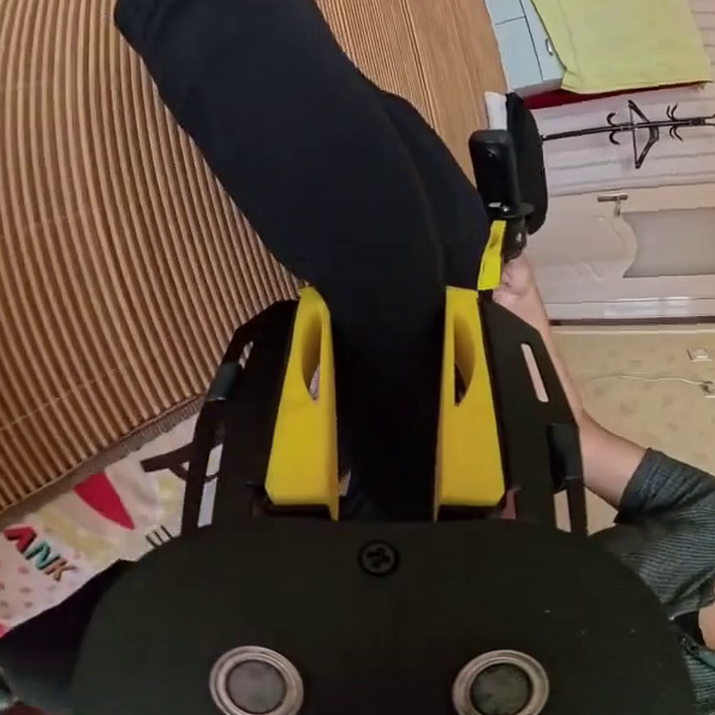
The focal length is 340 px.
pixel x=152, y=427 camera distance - 25.8 centimetres
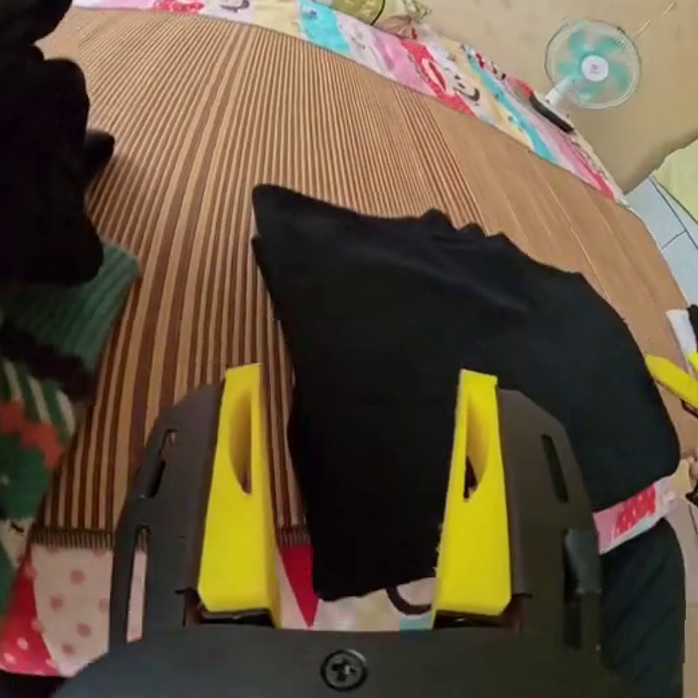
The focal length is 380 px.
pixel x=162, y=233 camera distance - 34.5 centimetres
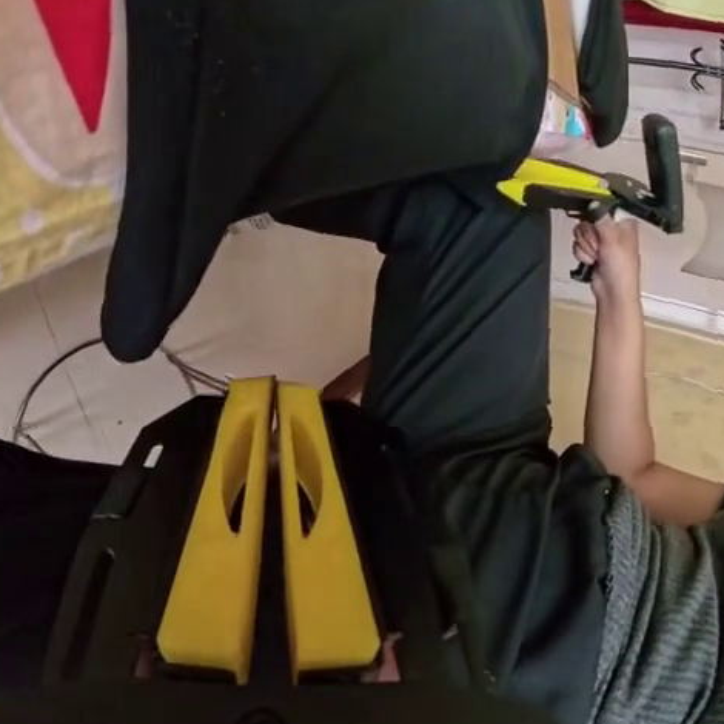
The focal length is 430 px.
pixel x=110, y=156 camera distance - 12.1 centimetres
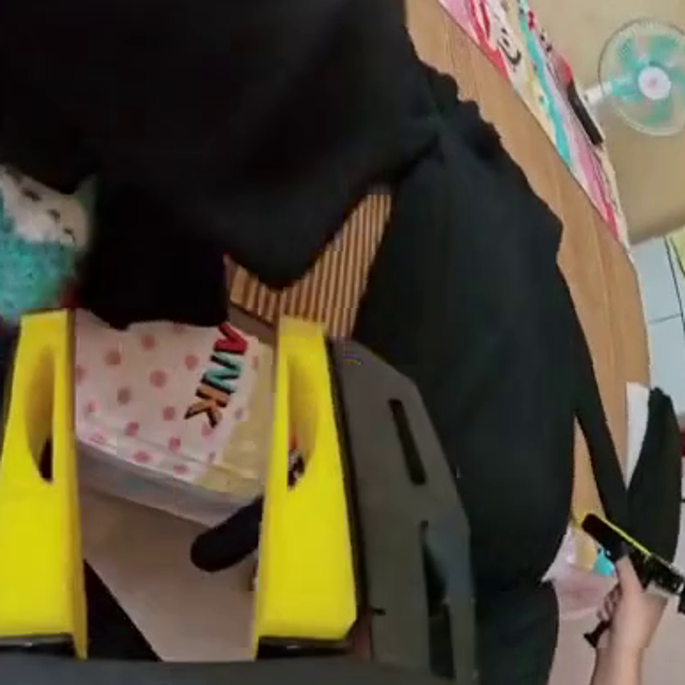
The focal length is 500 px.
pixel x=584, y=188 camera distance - 151.6 centimetres
